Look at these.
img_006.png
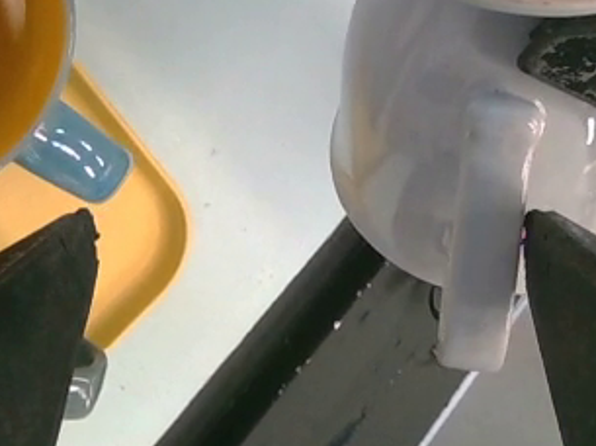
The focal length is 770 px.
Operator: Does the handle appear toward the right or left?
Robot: Right.
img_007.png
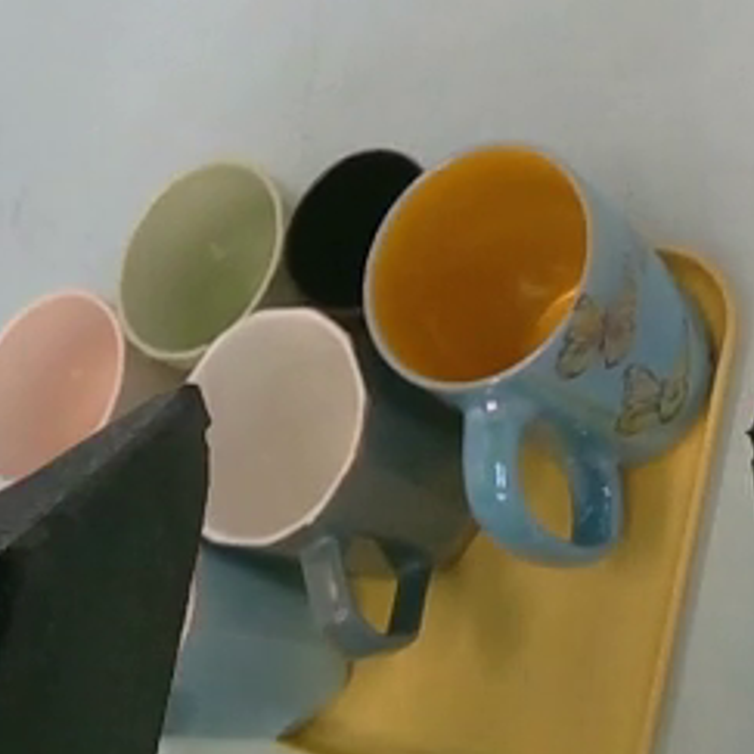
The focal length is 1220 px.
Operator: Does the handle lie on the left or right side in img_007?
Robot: Right.
